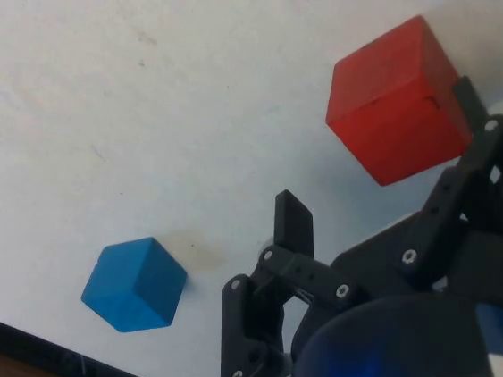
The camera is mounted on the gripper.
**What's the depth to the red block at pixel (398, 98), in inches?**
9.1 in

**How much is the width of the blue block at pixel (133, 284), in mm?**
68 mm

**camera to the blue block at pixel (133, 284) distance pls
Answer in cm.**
38.3 cm

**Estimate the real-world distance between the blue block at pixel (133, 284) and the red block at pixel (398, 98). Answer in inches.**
9.4 in

